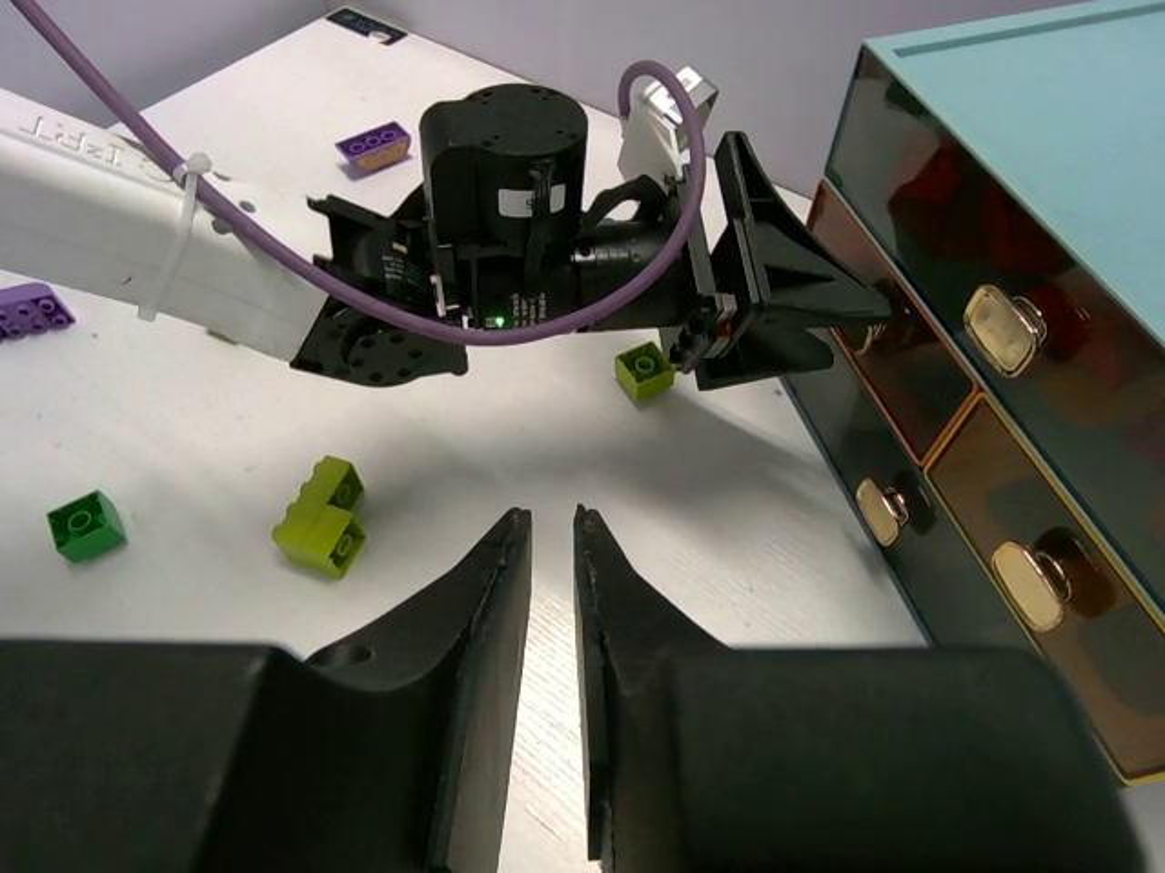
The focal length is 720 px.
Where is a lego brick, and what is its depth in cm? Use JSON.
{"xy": [33, 310], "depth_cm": 54.3}
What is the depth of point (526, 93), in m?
0.304
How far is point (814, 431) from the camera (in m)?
0.496
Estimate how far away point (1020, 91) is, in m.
0.325
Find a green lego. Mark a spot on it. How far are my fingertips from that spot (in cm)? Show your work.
Where the fingertips would meet: pixel (552, 526), depth ~ 14.9 cm
Green lego: pixel (86, 526), depth ~ 43.8 cm
Ahead = object depth - fingertip depth = 43.8 - 14.9 = 28.9 cm
Right of the fingertips ~ -30.2 cm
Down from the fingertips ~ 3.3 cm
Total distance = sqrt(ahead**2 + right**2 + down**2) = sqrt(28.9**2 + (-30.2)**2 + 3.3**2) = 41.9 cm
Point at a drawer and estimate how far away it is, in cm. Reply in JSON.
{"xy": [1074, 604], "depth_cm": 29.9}
